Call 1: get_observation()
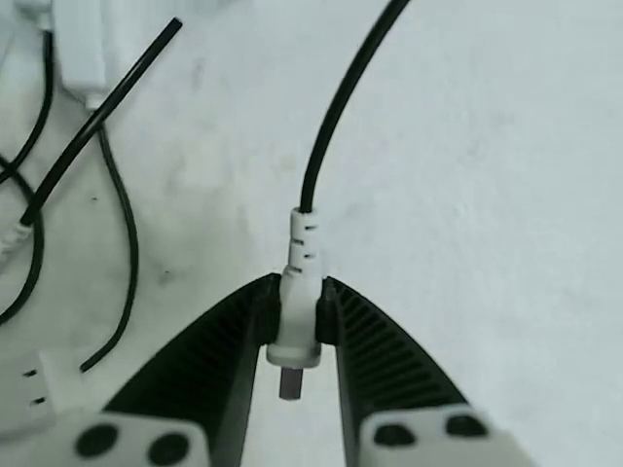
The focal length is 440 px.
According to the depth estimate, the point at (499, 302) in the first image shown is 0.202 metres from the camera.
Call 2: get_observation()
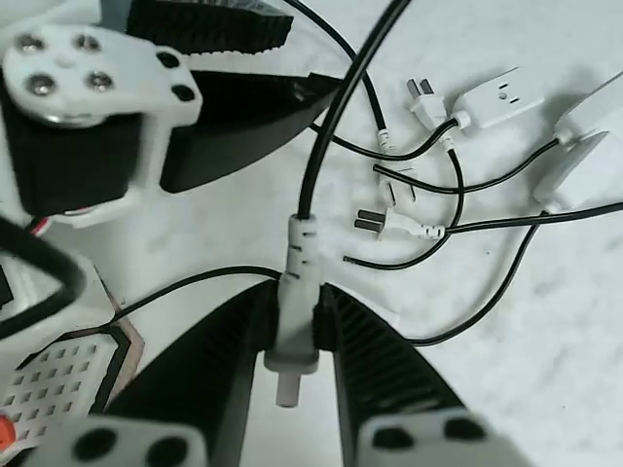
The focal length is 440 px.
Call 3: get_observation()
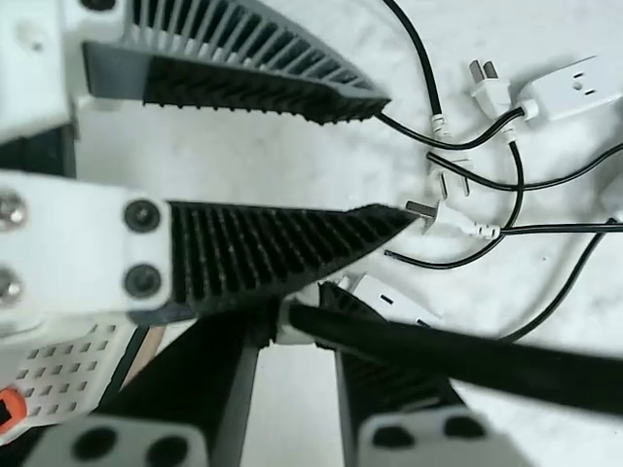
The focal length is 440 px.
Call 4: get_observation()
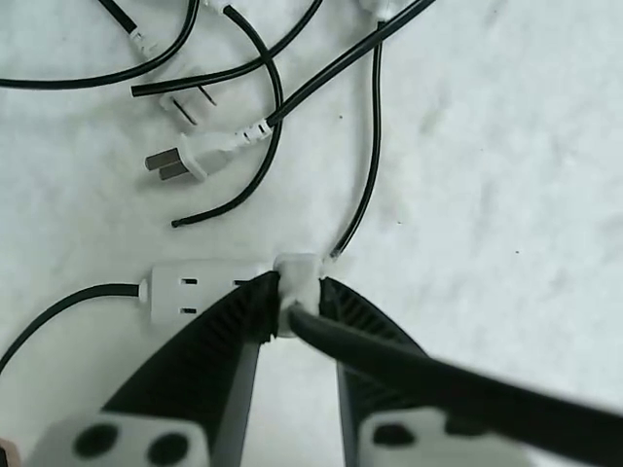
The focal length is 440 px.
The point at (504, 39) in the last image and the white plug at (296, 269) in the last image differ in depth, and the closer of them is the white plug at (296, 269) in the last image.
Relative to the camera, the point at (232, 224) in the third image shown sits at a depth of 0.084 metres.
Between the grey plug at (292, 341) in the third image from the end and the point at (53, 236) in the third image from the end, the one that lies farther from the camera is the point at (53, 236) in the third image from the end.
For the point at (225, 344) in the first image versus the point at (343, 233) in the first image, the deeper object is the point at (343, 233) in the first image.
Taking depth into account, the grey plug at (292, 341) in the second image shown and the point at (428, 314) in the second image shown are 0.153 metres apart.
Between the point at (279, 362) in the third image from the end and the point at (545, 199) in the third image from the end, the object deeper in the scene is the point at (545, 199) in the third image from the end.
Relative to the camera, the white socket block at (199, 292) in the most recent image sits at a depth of 0.198 metres.
